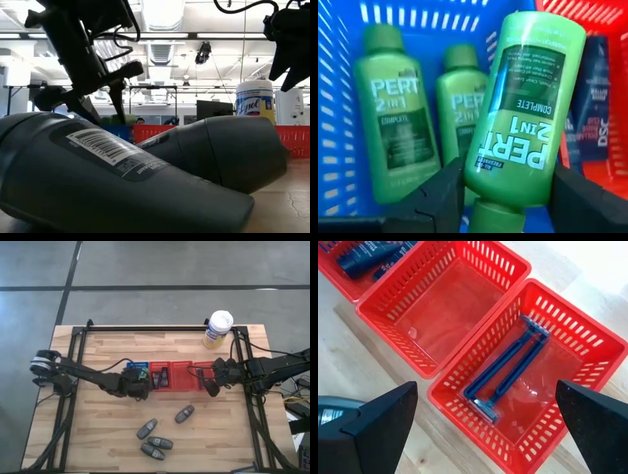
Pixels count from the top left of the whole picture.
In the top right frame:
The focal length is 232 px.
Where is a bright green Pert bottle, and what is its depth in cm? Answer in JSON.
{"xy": [526, 118], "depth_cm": 8.7}
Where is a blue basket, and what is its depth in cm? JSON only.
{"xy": [323, 103], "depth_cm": 9.4}
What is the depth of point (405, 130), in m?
0.119
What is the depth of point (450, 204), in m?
0.074
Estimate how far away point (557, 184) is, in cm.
8.6
